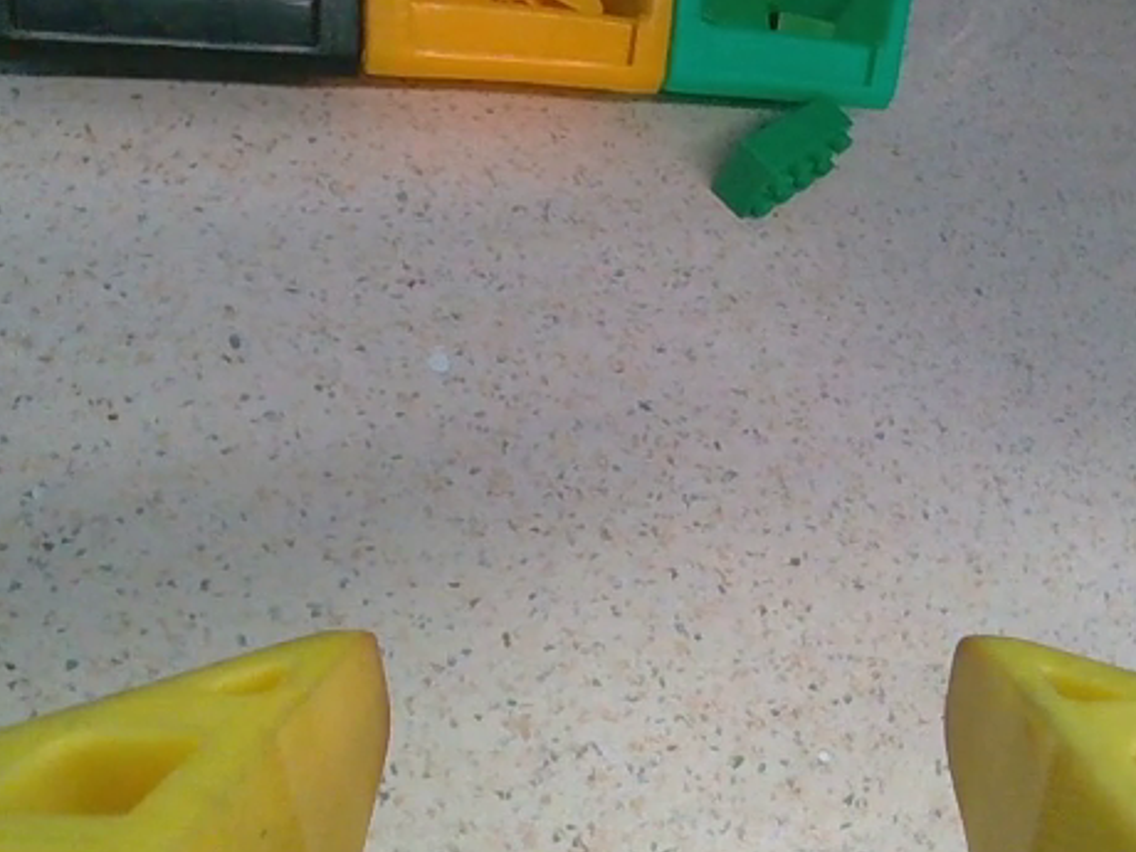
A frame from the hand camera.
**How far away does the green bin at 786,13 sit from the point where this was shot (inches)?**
About 17.8 inches.

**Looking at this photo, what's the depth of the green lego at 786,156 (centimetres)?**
About 39.6 centimetres.

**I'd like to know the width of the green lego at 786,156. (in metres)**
About 0.031 metres.

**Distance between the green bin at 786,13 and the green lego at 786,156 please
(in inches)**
About 3.7 inches.

